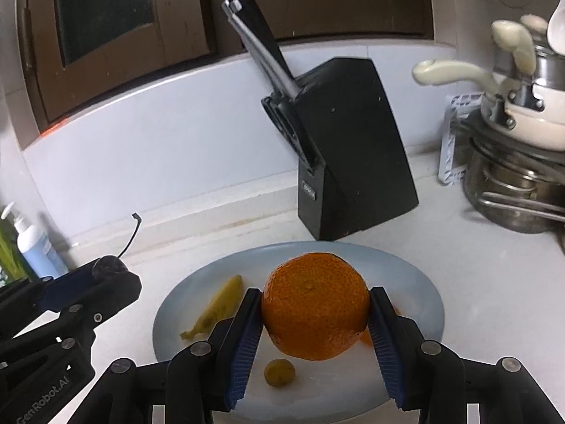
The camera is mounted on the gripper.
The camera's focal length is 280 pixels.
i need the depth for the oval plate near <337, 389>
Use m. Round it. That's 0.22m.
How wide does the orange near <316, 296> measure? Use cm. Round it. About 4cm across.
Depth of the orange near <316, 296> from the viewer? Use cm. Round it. Estimated at 10cm.
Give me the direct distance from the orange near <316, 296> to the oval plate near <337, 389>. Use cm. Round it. My estimate is 17cm.
